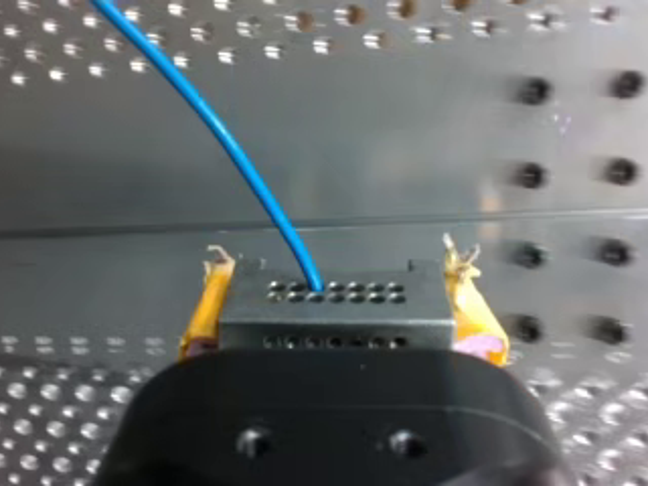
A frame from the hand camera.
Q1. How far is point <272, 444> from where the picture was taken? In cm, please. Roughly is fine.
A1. Roughly 7 centimeters.

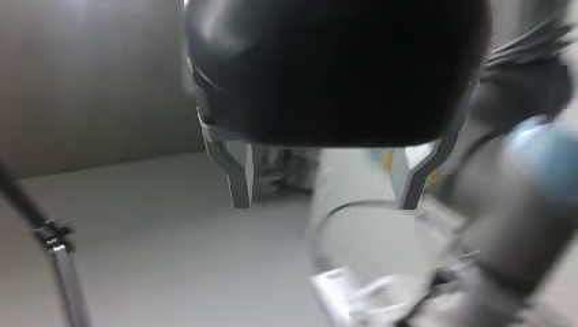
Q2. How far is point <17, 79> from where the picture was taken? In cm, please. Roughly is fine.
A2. Roughly 206 centimeters.

